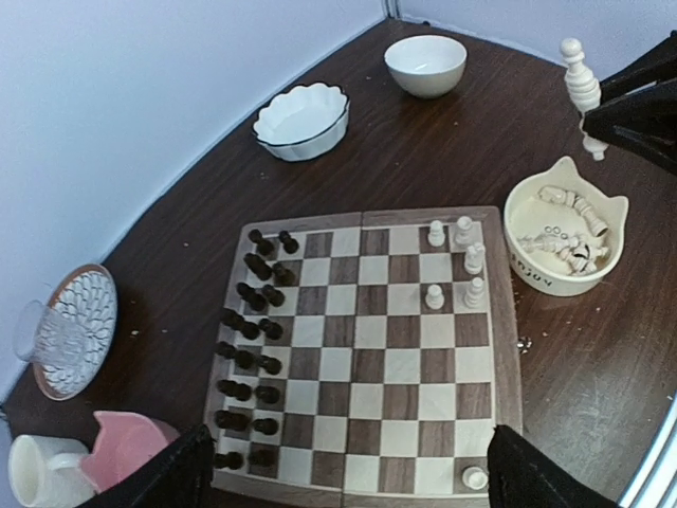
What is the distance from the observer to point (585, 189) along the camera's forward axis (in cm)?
31.2

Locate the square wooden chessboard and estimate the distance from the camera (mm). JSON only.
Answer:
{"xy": [507, 318], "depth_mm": 287}

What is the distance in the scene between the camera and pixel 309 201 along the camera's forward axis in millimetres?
434

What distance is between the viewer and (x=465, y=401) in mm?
263

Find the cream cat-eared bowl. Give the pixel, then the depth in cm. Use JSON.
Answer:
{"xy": [545, 277], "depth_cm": 28.9}

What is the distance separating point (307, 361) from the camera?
31.1 cm

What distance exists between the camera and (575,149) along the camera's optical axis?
37.9 cm

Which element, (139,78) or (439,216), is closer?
(439,216)

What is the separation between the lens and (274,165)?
1.583ft

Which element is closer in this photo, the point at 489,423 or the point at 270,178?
the point at 489,423

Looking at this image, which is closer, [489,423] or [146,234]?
[489,423]

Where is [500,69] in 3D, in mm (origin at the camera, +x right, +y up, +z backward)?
(247, 316, -483)

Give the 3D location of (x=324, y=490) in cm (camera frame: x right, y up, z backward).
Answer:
(-2.0, -18.4, -25.2)

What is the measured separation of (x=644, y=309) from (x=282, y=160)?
48.5 centimetres

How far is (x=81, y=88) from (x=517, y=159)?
592 mm

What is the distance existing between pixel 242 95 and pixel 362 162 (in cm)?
28.9

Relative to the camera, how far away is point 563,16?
431 mm

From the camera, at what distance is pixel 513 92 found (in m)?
0.451

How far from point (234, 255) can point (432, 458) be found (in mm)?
316
